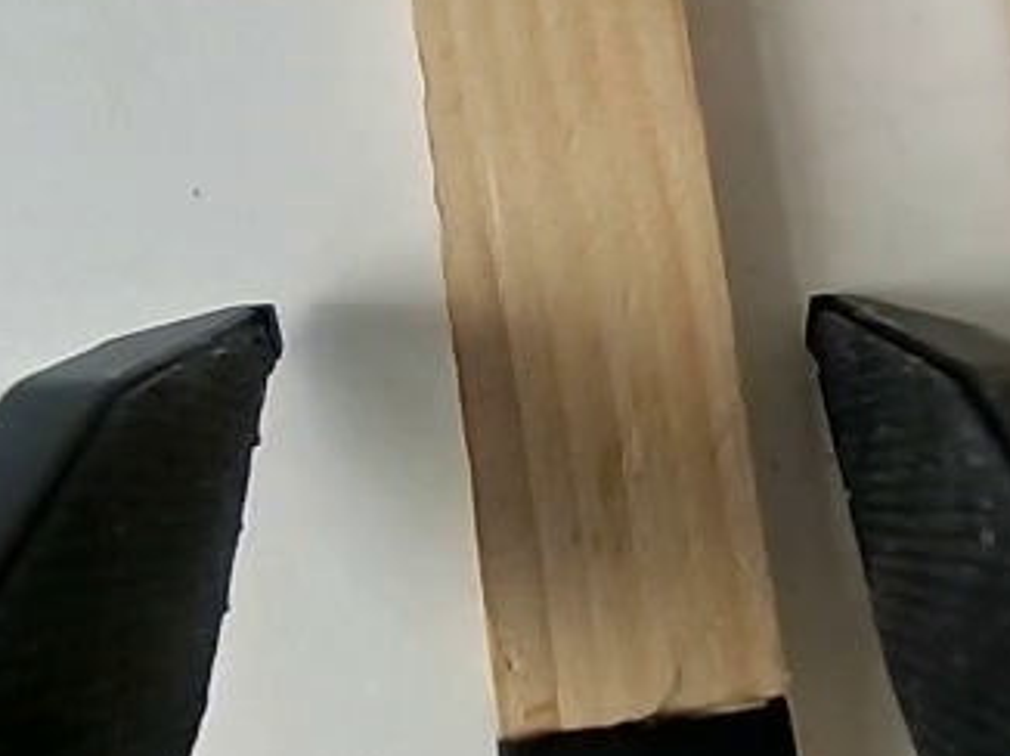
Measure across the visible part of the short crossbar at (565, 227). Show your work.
True span ≈ 2.7 cm
Opposite edges: (445, 244), (715, 207)
Apparent span = √((715 - 445)² + (244 - 207)²) = 273 px
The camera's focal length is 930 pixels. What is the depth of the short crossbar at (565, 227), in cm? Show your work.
Depth = focal length · true span / apparent span = 930 · 2.7 / 273 = 9.2 cm
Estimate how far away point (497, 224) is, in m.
0.095
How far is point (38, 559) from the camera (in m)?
0.060
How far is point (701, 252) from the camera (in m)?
0.093
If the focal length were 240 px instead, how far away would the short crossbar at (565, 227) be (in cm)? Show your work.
Depth = focal length · true span / apparent span = 240 · 2.7 / 273 = 2.4 cm
